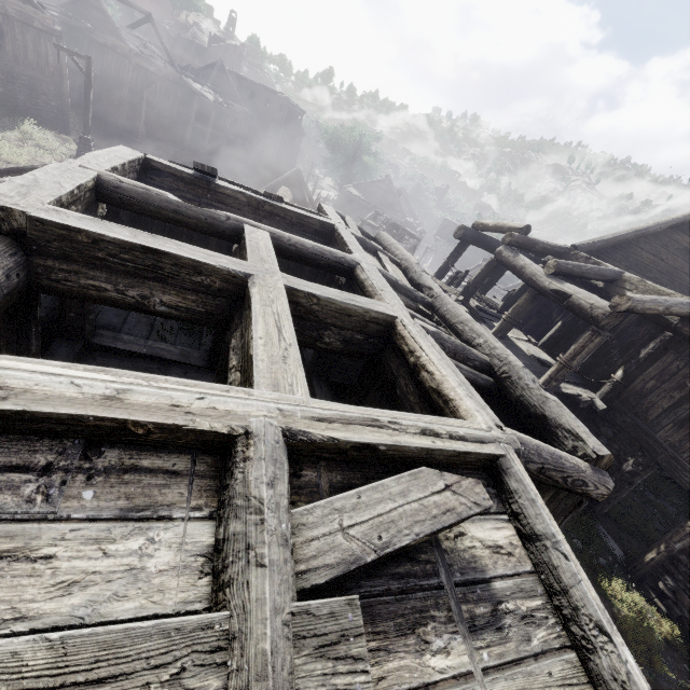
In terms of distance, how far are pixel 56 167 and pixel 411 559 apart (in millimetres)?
5896

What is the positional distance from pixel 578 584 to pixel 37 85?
103ft

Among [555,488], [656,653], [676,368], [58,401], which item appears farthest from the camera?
[676,368]

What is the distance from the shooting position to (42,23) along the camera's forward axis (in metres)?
19.0

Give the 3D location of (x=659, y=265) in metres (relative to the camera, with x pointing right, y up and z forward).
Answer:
(12.00, 3.03, 13.17)

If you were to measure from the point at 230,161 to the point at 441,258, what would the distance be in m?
32.3

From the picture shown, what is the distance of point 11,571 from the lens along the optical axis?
1.41 meters

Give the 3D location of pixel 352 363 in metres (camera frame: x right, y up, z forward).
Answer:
(0.20, -0.53, 9.67)

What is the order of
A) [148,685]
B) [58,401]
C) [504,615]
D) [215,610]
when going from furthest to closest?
1. [504,615]
2. [58,401]
3. [215,610]
4. [148,685]

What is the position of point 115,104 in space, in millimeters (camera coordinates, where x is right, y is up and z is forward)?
(-19434, 20440, 29266)

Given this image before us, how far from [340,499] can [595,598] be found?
1945 mm

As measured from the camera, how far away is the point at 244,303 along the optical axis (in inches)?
158

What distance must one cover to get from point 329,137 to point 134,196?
181 ft

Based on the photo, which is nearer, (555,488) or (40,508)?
(40,508)

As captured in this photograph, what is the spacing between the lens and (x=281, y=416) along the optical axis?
2.29 meters

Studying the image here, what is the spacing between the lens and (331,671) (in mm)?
1496

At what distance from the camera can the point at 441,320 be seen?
729 cm

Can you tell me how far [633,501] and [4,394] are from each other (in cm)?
1434

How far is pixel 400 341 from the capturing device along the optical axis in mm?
4707

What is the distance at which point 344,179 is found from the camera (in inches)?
2203

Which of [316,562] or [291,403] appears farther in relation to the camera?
[291,403]

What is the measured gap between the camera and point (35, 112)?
67.8 feet
